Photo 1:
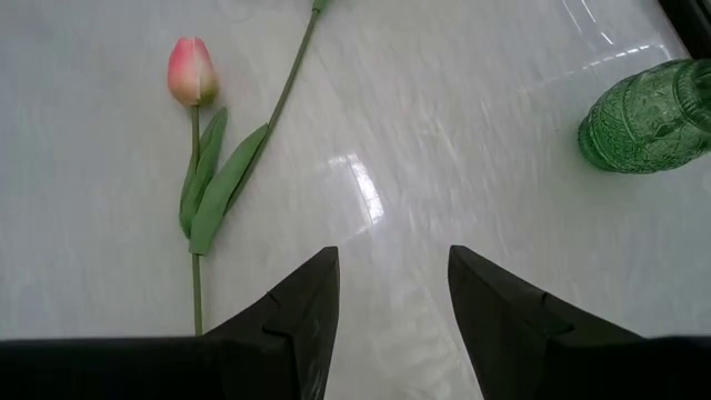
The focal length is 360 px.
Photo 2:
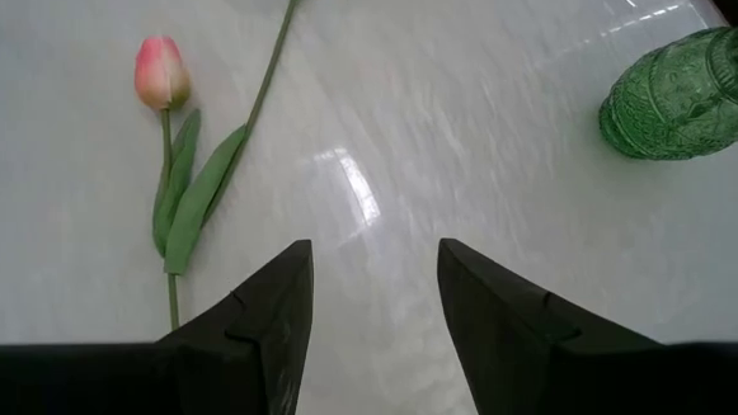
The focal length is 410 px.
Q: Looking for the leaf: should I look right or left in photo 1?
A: Left
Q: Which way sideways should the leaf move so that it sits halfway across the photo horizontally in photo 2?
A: Right
